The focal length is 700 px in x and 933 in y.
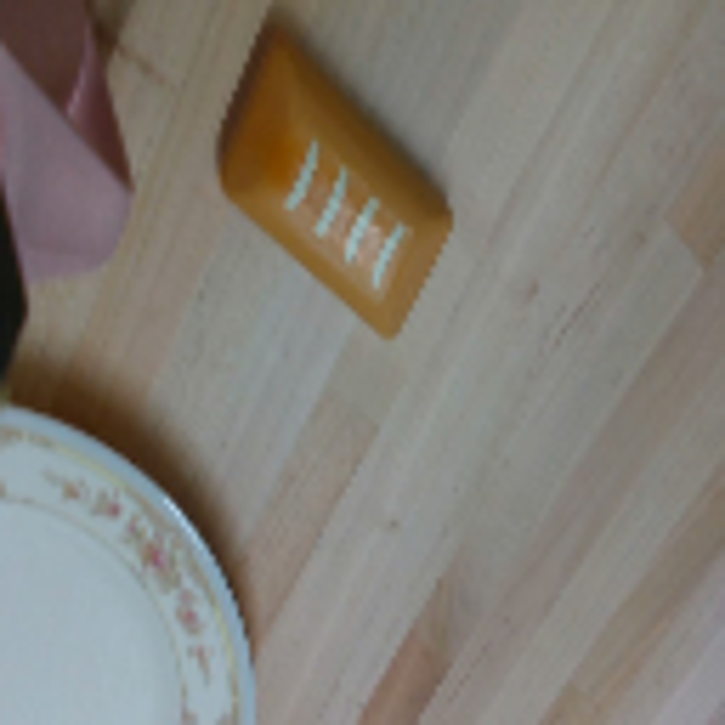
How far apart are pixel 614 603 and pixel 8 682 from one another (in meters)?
0.33

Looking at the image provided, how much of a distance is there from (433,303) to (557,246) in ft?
0.20

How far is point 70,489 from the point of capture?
0.32 metres

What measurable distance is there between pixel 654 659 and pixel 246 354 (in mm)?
286

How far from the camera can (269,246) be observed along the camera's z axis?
1.035 feet

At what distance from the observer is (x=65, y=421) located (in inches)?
13.24

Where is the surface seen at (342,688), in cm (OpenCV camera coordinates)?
(-1.2, 14.4, 41.1)

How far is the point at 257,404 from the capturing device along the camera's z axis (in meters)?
0.34

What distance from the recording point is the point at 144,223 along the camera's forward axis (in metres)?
0.30

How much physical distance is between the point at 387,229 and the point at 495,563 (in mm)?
174

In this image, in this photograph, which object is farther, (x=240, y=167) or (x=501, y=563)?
(x=501, y=563)

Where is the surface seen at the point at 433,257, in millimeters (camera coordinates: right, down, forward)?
(30, -33, 298)

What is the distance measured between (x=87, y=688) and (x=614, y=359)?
298 millimetres

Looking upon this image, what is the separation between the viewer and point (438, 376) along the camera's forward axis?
34.7 cm

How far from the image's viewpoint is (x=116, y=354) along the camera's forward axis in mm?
326

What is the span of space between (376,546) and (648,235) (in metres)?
0.18

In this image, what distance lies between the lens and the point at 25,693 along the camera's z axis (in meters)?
0.36

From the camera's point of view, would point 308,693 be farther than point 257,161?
Yes

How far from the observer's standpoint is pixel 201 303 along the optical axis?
32.1 centimetres

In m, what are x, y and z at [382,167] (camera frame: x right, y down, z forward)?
(0.008, -0.059, 0.284)
